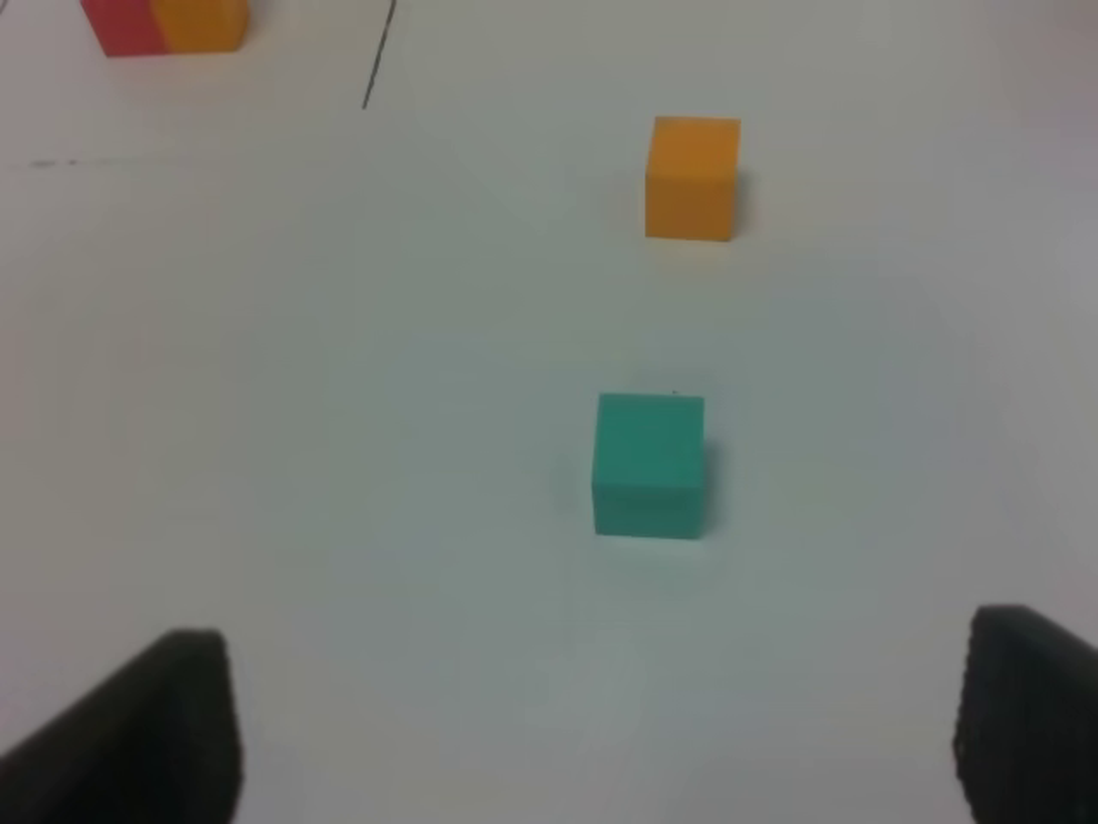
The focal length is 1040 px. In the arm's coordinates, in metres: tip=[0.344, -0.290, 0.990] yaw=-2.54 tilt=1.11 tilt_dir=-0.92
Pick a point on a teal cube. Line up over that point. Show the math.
Teal cube: at (651, 466)
Spot straight below the gripper: below the picture
Gap right in the picture ≈ 0.026 m
Gap up in the picture ≈ 0.181 m
Picture right, in the arm's axes = (cos(yaw), sin(yaw)) = (cos(-2.54), sin(-2.54)) = (-0.824, -0.566)
Picture up, in the arm's axes = (-sin(yaw), cos(yaw)) = (0.566, -0.824)
Move = gap right · picture right + gap up · picture up = 0.026 · (-0.824, -0.566) + 0.181 · (0.566, -0.824) = (0.081, -0.164) m
New position = tip + move = (0.344, -0.290) + (0.081, -0.164) = (0.425, -0.454) m
Length of the move = √(0.081² + (-0.164)²) = 0.183 m
Lined up before moving (within 0.02 m)? 0.183 ≥ 0.02, so no
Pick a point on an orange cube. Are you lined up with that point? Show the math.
Orange cube: at (695, 177)
Spot straight below the gripper: below the picture
Gap right in the picture ≈ 0.058 m
Gap up in the picture ≈ 0.334 m
Picture right, in the arm's axes = (cos(yaw), sin(yaw)) = (cos(-2.54), sin(-2.54)) = (-0.824, -0.566)
Picture up, in the arm's axes = (-sin(yaw), cos(yaw)) = (0.566, -0.824)
Move = gap right · picture right + gap up · picture up = 0.058 · (-0.824, -0.566) + 0.334 · (0.566, -0.824) = (0.141, -0.308) m
New position = tip + move = (0.344, -0.290) + (0.141, -0.308) = (0.485, -0.598) m
Length of the move = √(0.141² + (-0.308)²) = 0.339 m
Lined up (within 0.02 m)? 0.339 ≥ 0.02, so no
